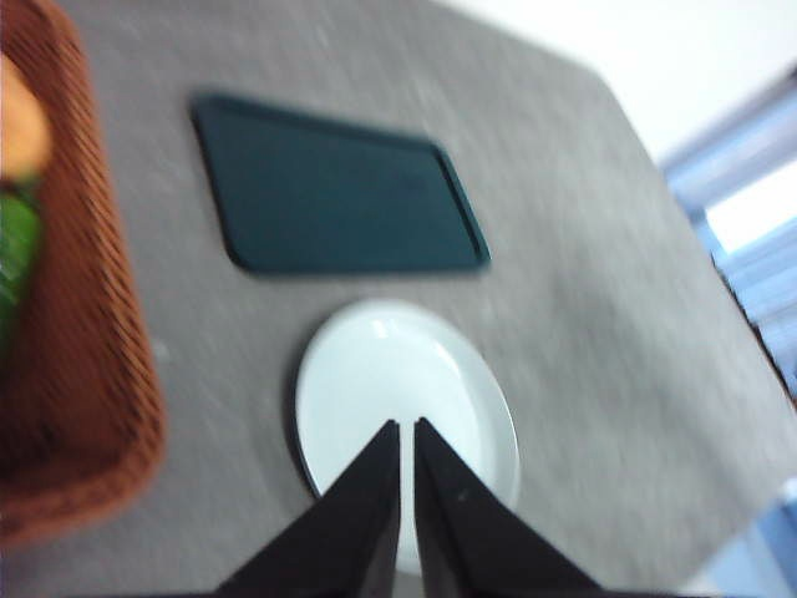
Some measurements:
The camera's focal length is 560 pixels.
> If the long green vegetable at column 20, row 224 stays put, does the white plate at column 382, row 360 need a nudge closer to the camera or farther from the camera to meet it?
closer
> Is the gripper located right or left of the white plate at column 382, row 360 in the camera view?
right
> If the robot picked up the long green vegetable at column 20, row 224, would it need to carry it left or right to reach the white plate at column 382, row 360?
right
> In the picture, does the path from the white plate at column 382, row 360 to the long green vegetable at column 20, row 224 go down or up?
up
